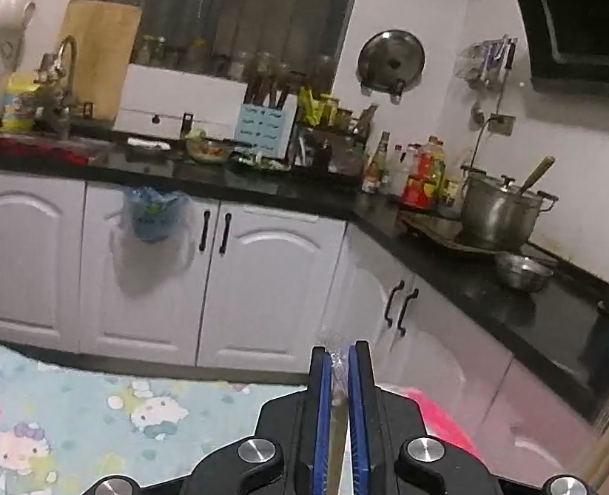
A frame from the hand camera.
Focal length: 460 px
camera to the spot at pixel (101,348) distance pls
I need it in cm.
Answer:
About 140.1 centimetres
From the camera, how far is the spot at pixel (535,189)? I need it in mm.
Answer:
About 1406 millimetres
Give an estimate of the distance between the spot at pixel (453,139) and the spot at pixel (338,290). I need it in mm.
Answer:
About 902 millimetres
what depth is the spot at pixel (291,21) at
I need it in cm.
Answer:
About 182.0 centimetres
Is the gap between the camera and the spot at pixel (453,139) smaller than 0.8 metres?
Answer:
No
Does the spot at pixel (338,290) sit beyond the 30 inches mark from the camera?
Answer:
Yes
